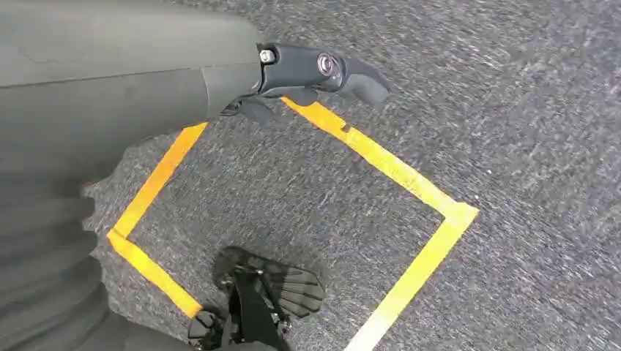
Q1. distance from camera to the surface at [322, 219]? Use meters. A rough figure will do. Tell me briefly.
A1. The camera sees the surface at [322, 219] at a depth of 0.45 meters.

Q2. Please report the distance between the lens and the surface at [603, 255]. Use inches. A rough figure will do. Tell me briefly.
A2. The surface at [603, 255] sits 15 inches from the camera.

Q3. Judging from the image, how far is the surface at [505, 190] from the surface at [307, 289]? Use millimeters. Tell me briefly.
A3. Measured in 3D, the distance from the surface at [505, 190] to the surface at [307, 289] is 301 millimeters.

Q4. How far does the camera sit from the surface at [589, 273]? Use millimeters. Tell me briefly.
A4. The surface at [589, 273] sits 393 millimeters from the camera.

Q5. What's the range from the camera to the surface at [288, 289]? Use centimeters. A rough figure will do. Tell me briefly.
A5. The camera is separated from the surface at [288, 289] by 45 centimeters.

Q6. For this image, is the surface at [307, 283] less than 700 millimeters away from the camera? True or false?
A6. true

